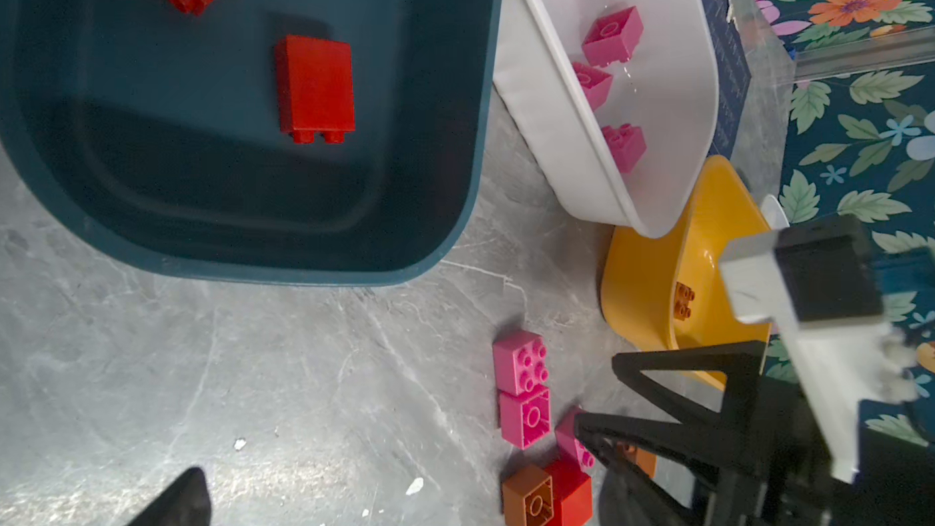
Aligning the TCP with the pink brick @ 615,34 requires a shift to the right.
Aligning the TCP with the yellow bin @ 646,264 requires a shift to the right.
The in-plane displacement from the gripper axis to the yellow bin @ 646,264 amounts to 179 mm right and 89 mm down.
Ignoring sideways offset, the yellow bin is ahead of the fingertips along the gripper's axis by 239 mm.
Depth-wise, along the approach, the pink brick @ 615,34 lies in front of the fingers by 293 mm.
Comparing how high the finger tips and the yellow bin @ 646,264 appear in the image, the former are lower.
